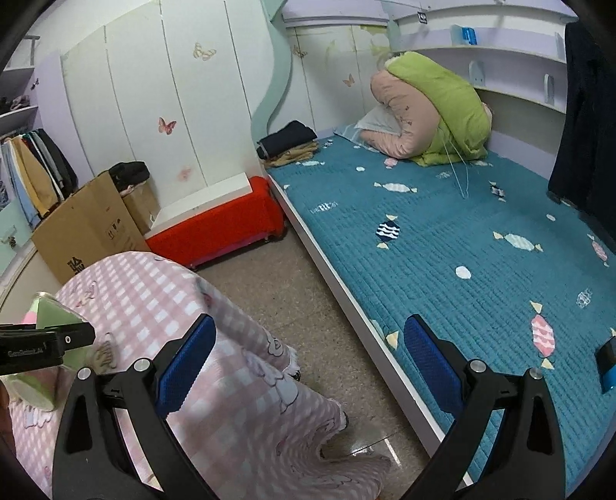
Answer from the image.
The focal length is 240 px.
Question: Say the depth of the bed seen at (443, 239). Round it.
Answer: about 57 cm

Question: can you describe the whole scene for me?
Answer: it's a lived-in bedroom with a low bed platform on the right and something draped in a checked cloth on the left. bedding is bundled up at the far end of the bed, and clothes hang beside a cardboard box on the left. two dark gripper fingers with blue pads show at the bottom of the view.

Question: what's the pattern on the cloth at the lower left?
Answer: it has a pink and white checked pattern.

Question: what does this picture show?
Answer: a gripper's view of a small bedroom with a bed, bundled bedding, hanging clothes and a cloth-covered surface.

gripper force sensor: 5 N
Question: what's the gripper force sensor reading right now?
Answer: it reads 5 N

Question: From where this photo was taken, how far away is pixel (267, 307)? Round it.
Answer: about 108 cm

Question: Is pixel (467, 108) or is pixel (208, 432) the farther one from the camera?
Answer: pixel (467, 108)

